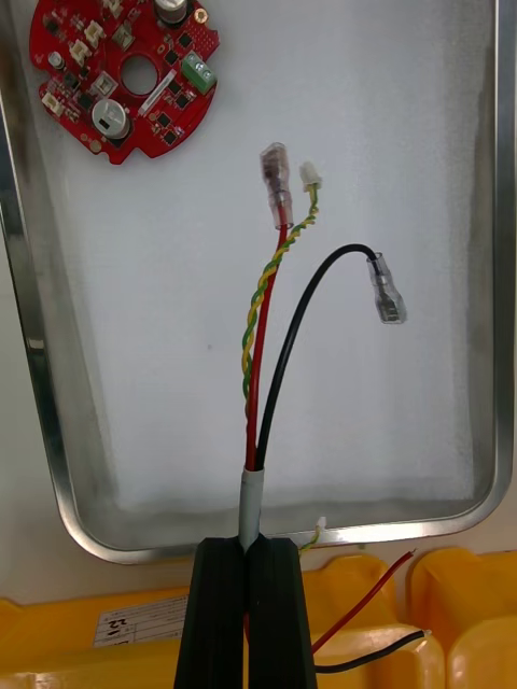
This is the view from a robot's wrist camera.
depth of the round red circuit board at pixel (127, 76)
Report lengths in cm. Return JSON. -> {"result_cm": 21.7}
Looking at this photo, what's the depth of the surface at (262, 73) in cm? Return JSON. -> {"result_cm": 22.2}
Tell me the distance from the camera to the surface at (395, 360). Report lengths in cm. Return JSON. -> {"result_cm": 25.3}
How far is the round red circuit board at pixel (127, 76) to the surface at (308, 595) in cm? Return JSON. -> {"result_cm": 31.1}
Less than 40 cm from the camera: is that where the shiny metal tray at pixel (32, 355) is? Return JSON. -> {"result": true}
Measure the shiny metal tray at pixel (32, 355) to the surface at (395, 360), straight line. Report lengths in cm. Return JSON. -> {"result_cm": 20.3}
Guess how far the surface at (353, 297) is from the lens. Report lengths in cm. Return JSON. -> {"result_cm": 24.6}
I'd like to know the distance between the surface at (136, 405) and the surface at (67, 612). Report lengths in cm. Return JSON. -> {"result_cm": 14.6}
